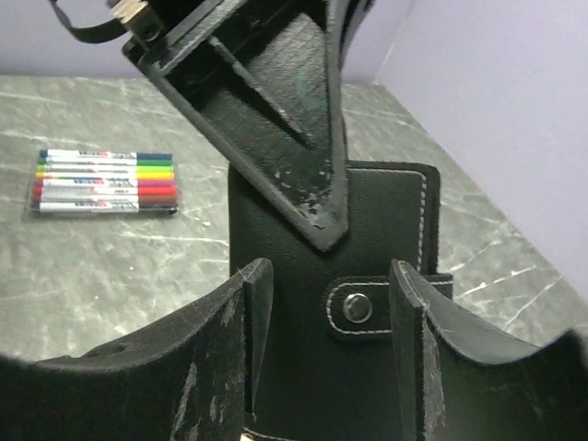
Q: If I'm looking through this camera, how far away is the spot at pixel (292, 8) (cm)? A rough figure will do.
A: Roughly 16 cm
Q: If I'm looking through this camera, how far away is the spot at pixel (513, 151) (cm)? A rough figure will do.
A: Roughly 70 cm
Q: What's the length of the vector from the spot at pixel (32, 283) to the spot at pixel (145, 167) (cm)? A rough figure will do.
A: Roughly 18 cm
